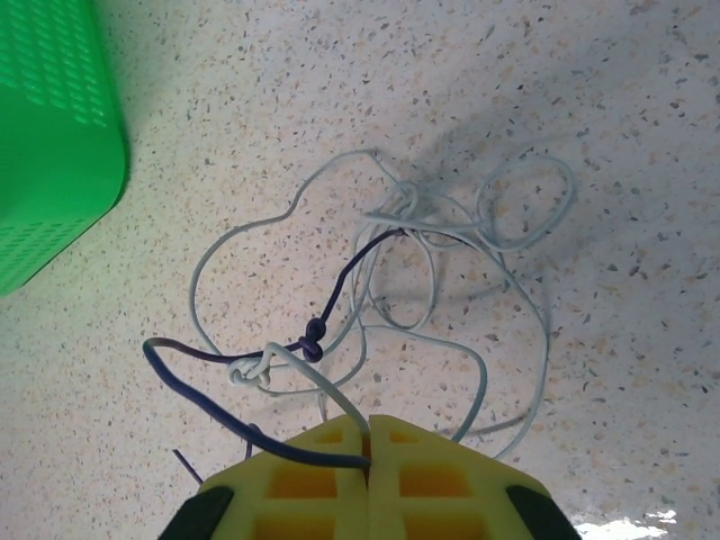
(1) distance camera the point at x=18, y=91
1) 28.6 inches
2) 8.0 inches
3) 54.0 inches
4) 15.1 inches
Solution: 2
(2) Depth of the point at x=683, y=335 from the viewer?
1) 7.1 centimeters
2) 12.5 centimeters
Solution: 2
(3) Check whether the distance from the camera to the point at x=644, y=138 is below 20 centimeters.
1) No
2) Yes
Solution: 2
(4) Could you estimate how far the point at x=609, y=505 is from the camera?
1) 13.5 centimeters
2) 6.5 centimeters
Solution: 1
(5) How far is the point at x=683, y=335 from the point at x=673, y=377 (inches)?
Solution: 0.5 inches.
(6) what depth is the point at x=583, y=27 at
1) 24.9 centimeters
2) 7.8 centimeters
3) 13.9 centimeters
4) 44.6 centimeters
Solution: 3
